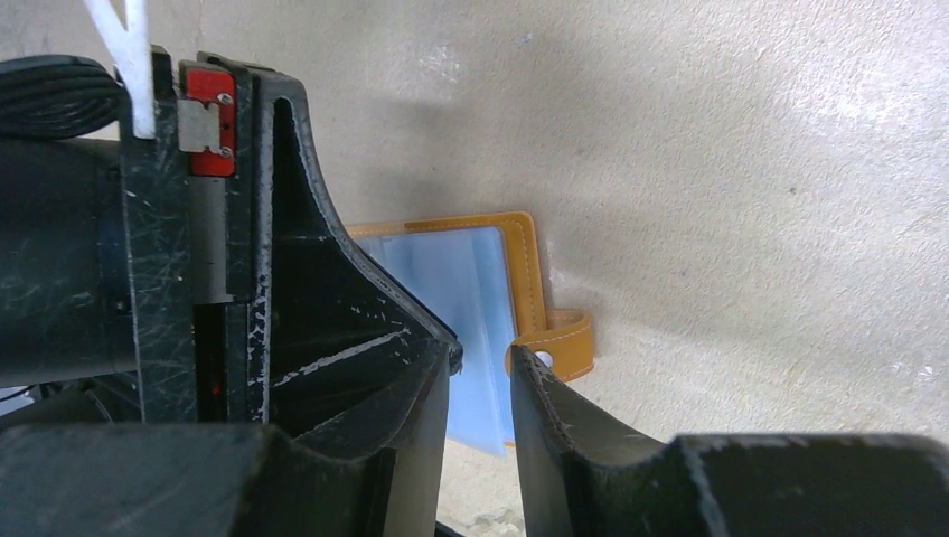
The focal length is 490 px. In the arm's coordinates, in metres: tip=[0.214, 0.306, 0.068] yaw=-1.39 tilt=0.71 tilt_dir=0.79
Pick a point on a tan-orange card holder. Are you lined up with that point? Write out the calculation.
Tan-orange card holder: at (555, 330)
Spot straight below the gripper: (532, 315)
Error right in the image ≈ 0.010 m
Error up in the image ≈ -0.003 m
Image right, in the arm's axes = (cos(yaw), sin(yaw)) = (cos(-1.39), sin(-1.39)) = (0.180, -0.984)
Image up, in the arm's axes = (-sin(yaw), cos(yaw)) = (0.984, 0.180)
Move = error right × image right + error up × image up = 0.010 × (0.180, -0.984) + (-0.003) × (0.984, 0.180) = (-0.001, -0.010) m
New position = tip + move = (0.214, 0.306) + (-0.001, -0.010) = (0.213, 0.296) m
Length of the move = √((-0.001)² + (-0.010)²) = 0.010 m
Lined up (within 0.02 m)? 0.010 < 0.02, so yes
